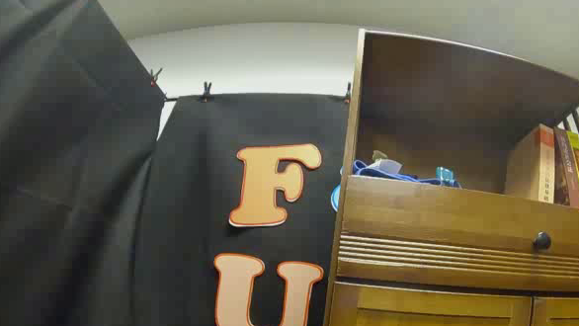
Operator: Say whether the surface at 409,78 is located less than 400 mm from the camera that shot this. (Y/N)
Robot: N.
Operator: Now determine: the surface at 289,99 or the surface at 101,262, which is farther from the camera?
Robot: The surface at 289,99.
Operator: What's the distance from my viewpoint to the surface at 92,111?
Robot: 787 mm.
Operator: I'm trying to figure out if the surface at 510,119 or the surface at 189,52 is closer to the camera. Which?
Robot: The surface at 510,119.
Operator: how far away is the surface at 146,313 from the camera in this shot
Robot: 768 mm.
